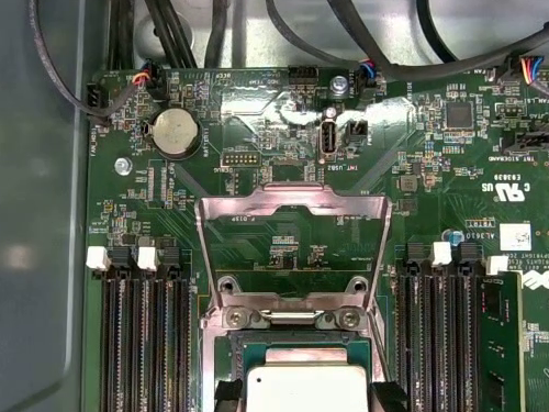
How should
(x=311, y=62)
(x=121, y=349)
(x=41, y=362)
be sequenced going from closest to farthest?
(x=41, y=362) < (x=121, y=349) < (x=311, y=62)

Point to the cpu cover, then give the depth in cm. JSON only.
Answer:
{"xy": [298, 198], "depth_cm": 13.3}

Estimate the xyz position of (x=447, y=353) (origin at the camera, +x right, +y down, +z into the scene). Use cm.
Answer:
(7.1, 6.0, 17.4)

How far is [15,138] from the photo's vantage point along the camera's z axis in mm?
148

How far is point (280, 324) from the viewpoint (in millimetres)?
160

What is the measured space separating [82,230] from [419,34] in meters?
0.18

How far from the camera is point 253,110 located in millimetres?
193

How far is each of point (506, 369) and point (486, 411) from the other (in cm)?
2.5

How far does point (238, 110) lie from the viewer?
0.19 metres

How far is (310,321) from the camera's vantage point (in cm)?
16.1

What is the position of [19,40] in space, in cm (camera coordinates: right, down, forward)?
(-8.8, -5.7, 15.2)

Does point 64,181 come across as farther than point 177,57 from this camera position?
No

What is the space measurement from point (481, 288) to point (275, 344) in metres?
0.09

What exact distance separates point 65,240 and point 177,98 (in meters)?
0.08

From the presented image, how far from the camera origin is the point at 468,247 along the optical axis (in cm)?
16.4

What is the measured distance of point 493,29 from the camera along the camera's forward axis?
0.21 m

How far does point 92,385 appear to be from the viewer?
18.0cm

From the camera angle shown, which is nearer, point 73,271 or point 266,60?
point 73,271
